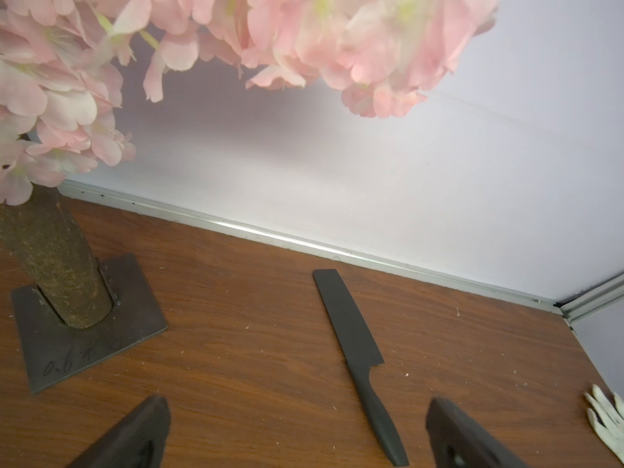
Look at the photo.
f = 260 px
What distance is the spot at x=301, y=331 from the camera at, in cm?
39.3 centimeters

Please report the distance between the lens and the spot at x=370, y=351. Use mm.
402 millimeters

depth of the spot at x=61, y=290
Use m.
0.251 meters

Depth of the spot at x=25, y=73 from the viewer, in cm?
11.3 centimeters

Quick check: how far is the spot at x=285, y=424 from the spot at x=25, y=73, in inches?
14.1 inches

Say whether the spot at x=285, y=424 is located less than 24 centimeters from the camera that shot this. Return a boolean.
False

